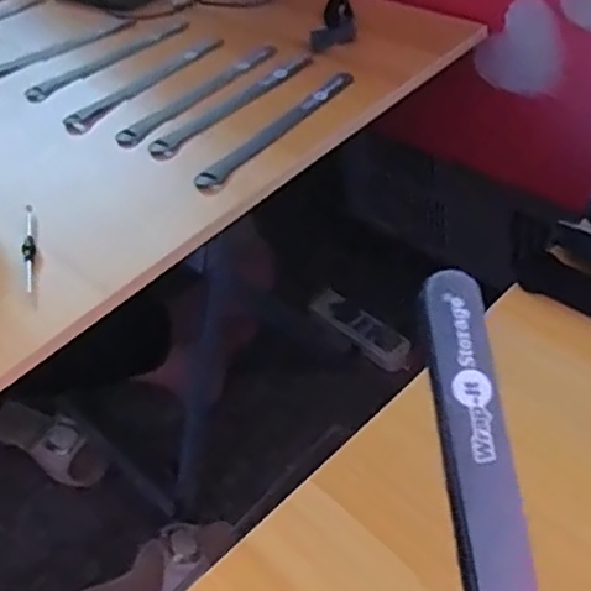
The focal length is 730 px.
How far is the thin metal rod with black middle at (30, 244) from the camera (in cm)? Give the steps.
Edges: (29, 205), (29, 294)
Physical size ≈ 6.9 cm
Apparent size = 294 - 205 = 89 px
Depth = focal length * physical size / apparent size = 730 * 6.9 / 89 = 56.6 cm
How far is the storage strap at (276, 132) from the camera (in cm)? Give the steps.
Edges: (197, 189), (353, 76)
Physical size ≈ 17.3 cm
Apparent size = sqrt((353 - 197)^2 + (189 - 76)^2) = 193 px
Depth = focal length * physical size / apparent size = 730 * 17.3 / 193 = 65.4 cm
